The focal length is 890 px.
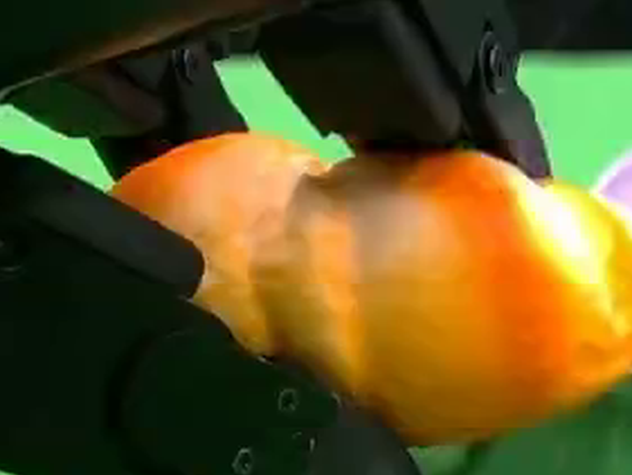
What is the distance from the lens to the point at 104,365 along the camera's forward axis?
96 mm

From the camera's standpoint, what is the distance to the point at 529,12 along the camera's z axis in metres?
0.929

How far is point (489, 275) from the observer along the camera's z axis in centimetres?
11.7

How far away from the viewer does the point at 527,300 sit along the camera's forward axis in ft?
0.385

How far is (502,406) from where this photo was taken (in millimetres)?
122

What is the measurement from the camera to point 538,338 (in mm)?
119

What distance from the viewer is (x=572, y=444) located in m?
0.170

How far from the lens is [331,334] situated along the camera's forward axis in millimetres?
121

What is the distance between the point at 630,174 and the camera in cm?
25.1
